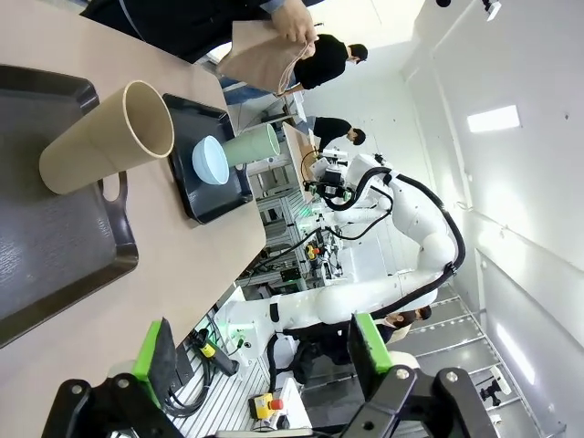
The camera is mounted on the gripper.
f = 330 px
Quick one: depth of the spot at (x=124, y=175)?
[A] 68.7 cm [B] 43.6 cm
[B]
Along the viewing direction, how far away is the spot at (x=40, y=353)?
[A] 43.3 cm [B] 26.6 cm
[B]
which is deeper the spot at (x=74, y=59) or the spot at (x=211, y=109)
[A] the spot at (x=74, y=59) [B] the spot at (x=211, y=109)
[B]
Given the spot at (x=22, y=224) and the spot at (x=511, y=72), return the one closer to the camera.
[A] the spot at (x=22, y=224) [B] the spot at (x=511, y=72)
[A]
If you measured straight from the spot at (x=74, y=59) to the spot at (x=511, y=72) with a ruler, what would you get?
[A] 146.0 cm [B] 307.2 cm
[B]
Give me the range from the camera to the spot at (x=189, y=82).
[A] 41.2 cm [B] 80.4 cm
[B]
